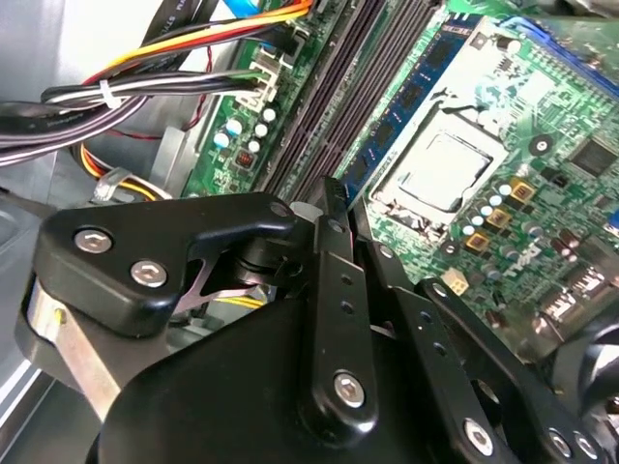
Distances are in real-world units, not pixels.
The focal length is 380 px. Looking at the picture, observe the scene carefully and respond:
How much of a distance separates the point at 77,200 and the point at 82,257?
0.140 m

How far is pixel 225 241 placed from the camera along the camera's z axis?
0.325ft

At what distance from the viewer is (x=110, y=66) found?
0.434 ft

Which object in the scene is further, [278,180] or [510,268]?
[510,268]

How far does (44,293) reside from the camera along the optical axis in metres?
0.073

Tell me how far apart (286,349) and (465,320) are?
0.201ft

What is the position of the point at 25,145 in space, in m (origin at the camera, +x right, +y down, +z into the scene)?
(-0.101, -0.030, 0.135)

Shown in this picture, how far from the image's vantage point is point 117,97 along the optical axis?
5.30 inches

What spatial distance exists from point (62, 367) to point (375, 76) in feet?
0.540

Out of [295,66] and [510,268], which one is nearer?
[295,66]

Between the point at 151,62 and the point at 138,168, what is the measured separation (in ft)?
0.340

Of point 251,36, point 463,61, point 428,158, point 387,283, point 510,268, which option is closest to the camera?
point 387,283

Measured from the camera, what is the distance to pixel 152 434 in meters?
0.053

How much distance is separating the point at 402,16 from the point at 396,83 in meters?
0.028

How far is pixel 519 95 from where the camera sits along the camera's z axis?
18.4 cm

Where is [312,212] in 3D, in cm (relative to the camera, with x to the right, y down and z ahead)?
(0.2, -0.6, 14.1)

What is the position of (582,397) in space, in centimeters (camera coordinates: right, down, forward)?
(13.5, 8.3, 18.7)

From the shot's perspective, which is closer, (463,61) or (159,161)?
(463,61)

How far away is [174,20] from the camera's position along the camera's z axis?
0.126 meters

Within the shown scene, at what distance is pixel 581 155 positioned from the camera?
0.198m

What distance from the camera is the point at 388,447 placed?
0.217 feet

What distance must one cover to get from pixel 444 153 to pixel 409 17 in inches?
2.61

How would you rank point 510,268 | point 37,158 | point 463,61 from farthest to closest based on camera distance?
point 510,268 > point 463,61 > point 37,158
